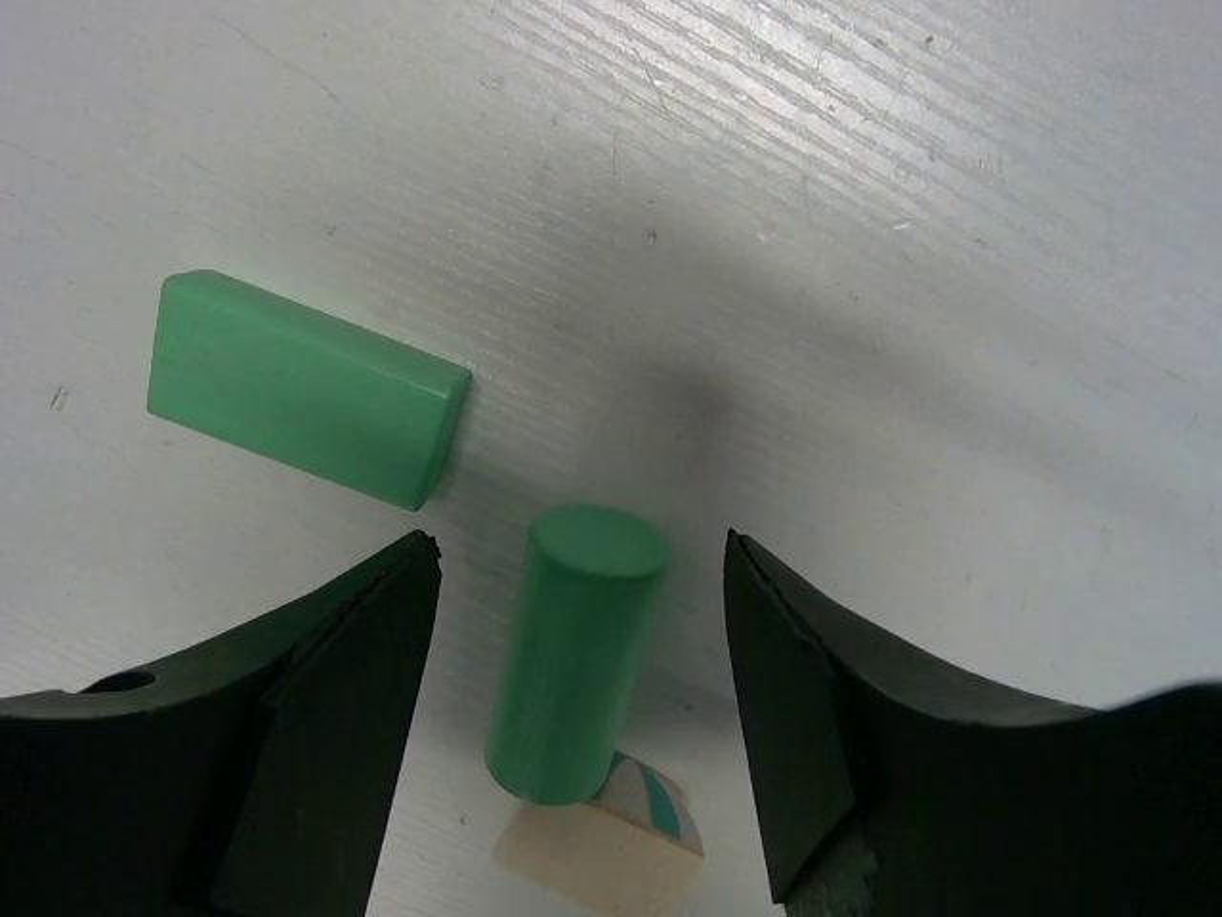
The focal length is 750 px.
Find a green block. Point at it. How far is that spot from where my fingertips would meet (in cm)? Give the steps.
Where the fingertips would meet: at (579, 553), depth ~ 14.9 cm
Green block: at (256, 371), depth ~ 14.7 cm
Forward = object depth - fingertip depth = 14.7 - 14.9 = -0.2 cm
Right of the fingertips ~ -6.4 cm
Down from the fingertips ~ -3.6 cm
Total distance = sqrt(forward**2 + right**2 + down**2) = sqrt((-0.2)**2 + (-6.4)**2 + (-3.6)**2) = 7.3 cm
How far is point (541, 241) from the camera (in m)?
0.15
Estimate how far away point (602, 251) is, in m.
0.15
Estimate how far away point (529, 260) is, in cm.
14.9
